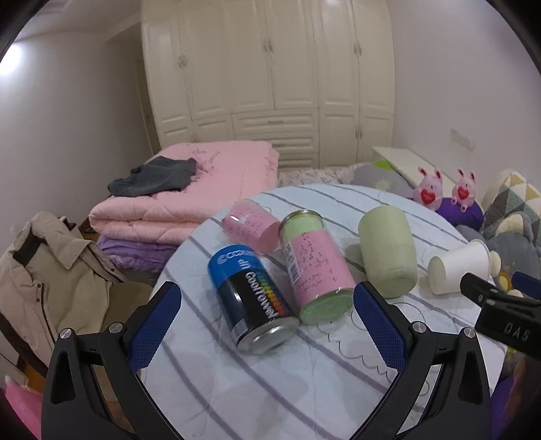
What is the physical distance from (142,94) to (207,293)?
3.756 meters

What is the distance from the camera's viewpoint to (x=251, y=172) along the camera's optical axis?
1014mm

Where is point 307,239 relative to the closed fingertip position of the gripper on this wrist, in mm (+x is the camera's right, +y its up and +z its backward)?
(46, 16, -98)

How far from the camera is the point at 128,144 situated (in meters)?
2.534

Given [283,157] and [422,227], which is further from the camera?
[283,157]

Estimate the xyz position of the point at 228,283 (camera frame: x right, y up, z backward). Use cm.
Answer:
(-3.6, -6.0, -19.5)

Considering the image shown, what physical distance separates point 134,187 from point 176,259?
0.759 m

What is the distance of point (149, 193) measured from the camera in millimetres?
838

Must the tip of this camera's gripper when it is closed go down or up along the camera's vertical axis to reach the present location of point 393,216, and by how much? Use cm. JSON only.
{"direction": "up", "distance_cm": 4.3}

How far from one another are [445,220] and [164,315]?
0.480 m

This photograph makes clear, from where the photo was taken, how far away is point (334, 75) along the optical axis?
142.7cm

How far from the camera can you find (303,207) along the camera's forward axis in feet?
1.271

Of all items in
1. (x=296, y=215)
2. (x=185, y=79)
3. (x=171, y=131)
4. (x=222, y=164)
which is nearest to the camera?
(x=296, y=215)

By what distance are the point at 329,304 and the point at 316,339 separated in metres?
0.048

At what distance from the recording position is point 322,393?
13.9cm

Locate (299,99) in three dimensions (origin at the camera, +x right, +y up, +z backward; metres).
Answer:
(0.294, 1.081, -1.591)

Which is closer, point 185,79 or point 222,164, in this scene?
point 222,164

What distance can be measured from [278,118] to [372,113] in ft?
2.982

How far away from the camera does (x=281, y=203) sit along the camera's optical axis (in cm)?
40.4

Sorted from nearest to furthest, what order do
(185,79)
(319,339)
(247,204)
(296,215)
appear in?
(319,339) < (296,215) < (247,204) < (185,79)

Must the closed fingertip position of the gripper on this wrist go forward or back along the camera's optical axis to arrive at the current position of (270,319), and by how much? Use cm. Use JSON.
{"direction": "forward", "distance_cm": 2.9}

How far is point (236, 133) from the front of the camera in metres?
1.799

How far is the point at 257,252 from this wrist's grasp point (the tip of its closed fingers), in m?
0.154

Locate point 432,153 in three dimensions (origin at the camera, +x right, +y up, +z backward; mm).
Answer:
(1248, 516, -1126)

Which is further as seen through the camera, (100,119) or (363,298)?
(100,119)

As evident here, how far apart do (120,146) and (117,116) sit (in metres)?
0.476

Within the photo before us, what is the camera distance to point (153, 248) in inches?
33.90
